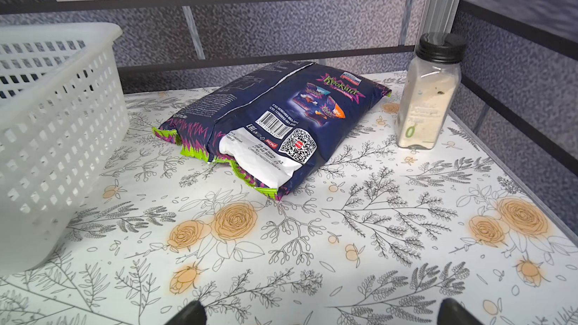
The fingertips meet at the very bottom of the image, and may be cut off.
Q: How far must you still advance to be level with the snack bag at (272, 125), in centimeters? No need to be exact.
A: Roughly 18 centimeters
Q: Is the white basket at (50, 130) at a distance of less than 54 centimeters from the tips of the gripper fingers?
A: Yes
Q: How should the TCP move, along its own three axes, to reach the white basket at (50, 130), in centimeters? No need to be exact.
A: Left 21 centimeters, up 4 centimeters, forward 11 centimeters
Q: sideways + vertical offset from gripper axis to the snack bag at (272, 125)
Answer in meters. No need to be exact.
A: Left 0.05 meters, up 0.02 meters
